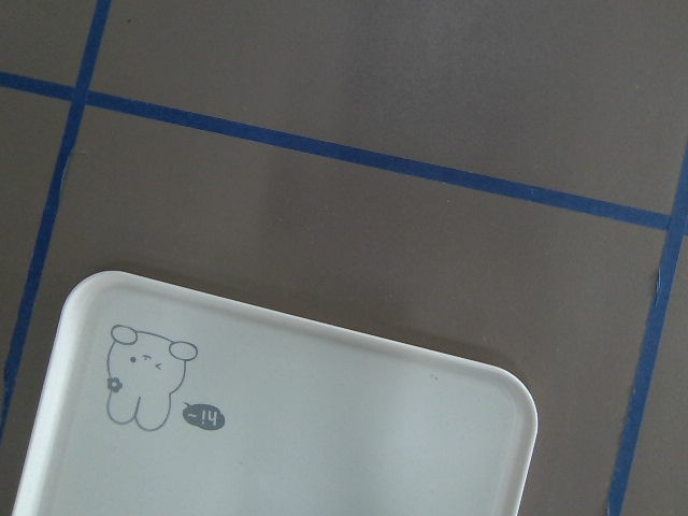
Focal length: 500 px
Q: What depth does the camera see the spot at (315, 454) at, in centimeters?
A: Around 32.2 centimeters.
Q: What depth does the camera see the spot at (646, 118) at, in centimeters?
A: Around 31.8 centimeters.
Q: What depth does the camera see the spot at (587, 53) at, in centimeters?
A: Around 32.1 centimeters.
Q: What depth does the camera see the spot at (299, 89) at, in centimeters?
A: Around 33.1 centimeters.
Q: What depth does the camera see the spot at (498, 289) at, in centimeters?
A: Around 32.1 centimeters.
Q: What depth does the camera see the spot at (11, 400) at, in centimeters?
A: Around 33.7 centimeters.
